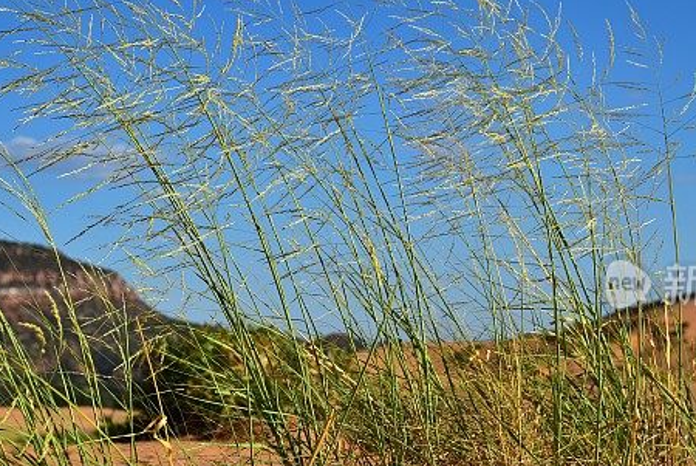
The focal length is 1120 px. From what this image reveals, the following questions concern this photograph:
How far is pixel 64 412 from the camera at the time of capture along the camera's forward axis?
3085 millimetres

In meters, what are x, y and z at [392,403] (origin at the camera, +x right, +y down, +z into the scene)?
(0.14, 0.56, 3.63)

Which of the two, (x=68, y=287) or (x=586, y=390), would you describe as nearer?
(x=68, y=287)

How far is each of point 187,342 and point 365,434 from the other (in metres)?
0.65

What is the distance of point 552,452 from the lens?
148 inches

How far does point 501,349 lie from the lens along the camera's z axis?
3968 mm

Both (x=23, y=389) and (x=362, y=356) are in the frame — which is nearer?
(x=23, y=389)

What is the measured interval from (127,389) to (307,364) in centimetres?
68

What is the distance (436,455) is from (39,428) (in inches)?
52.0

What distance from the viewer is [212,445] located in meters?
3.51

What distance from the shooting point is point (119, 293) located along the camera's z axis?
3.44 m

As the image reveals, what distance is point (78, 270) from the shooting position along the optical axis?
3.40 metres

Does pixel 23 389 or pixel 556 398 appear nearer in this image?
pixel 23 389

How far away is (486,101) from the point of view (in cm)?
393

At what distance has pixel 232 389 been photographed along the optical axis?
3.25 meters

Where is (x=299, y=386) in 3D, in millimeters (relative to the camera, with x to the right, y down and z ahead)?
(-153, 482, 3491)

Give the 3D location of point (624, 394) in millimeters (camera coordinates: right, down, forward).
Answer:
(977, 570, 3948)

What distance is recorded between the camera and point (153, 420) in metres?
3.11

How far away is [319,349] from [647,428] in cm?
138

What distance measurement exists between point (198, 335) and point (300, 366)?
1.80 ft

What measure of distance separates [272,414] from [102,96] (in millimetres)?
1088
